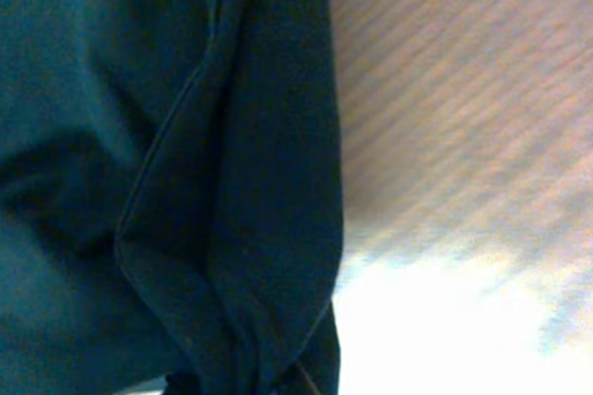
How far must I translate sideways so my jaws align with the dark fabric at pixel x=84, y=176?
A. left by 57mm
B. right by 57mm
A
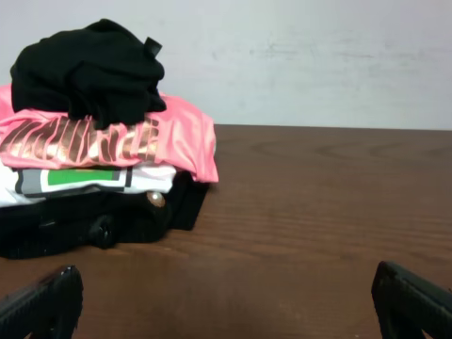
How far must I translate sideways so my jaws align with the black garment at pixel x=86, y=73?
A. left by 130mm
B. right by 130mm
A
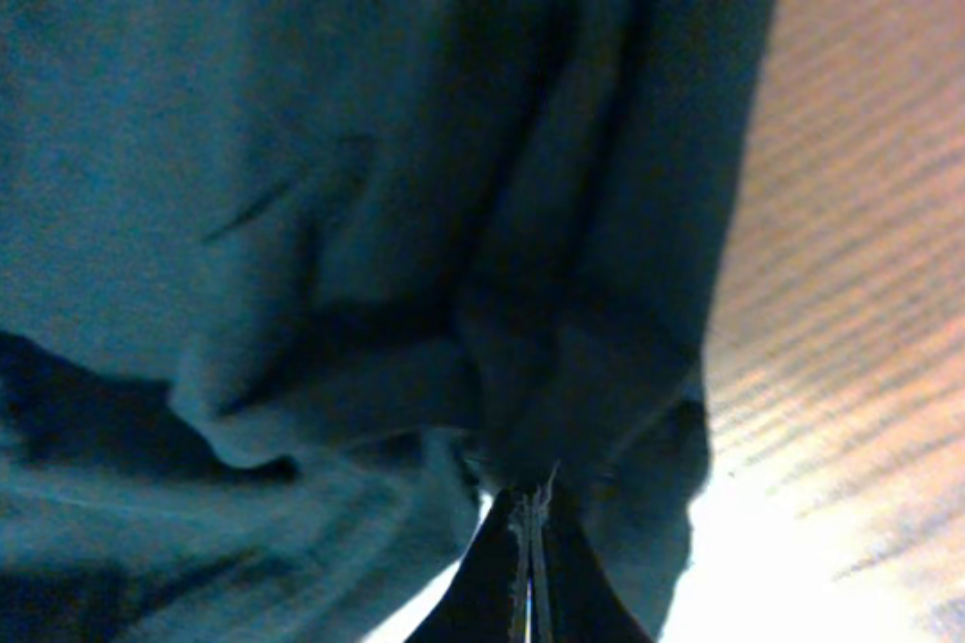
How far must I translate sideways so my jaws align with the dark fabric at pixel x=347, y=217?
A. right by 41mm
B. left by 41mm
B
